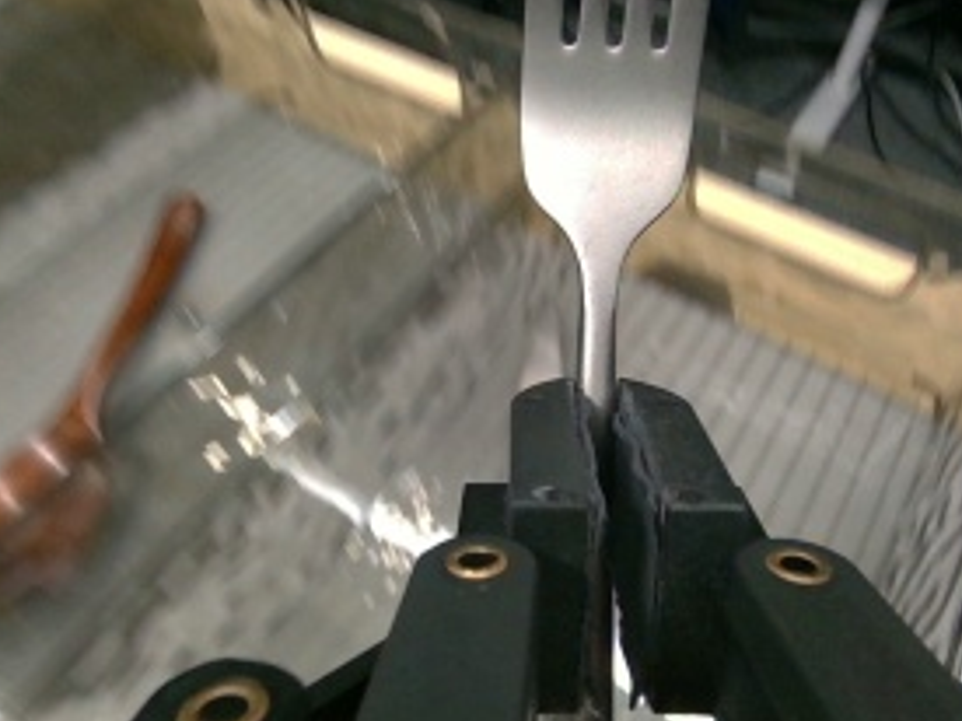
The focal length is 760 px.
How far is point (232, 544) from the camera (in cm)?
24.3
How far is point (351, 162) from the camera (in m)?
0.350
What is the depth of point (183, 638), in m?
0.226
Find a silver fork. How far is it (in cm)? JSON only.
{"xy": [606, 96], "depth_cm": 12.6}
